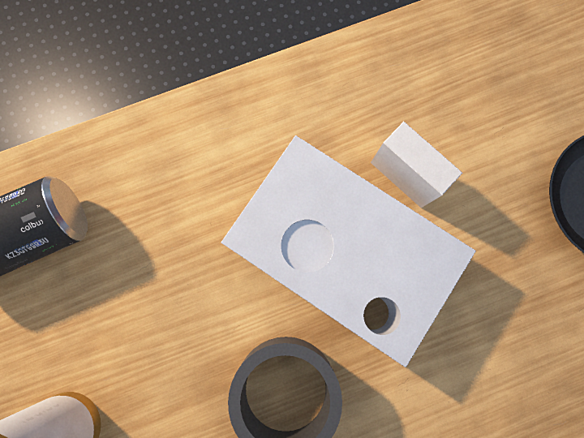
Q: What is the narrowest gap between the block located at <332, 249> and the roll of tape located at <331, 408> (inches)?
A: 1.3
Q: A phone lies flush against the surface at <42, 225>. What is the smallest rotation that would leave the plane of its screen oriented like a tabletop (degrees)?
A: 30
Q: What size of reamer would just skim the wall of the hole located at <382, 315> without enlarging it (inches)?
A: 1.3
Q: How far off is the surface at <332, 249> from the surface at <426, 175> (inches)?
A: 4.1
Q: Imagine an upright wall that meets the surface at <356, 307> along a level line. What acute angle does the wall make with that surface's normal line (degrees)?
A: 0
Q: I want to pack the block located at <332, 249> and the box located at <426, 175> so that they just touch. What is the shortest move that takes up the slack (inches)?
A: 0.8
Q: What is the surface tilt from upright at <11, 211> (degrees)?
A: 82
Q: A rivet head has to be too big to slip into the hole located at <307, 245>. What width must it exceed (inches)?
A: 1.9
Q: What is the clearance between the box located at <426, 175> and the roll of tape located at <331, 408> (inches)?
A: 6.8
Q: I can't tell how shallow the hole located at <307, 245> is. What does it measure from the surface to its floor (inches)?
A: 0.2
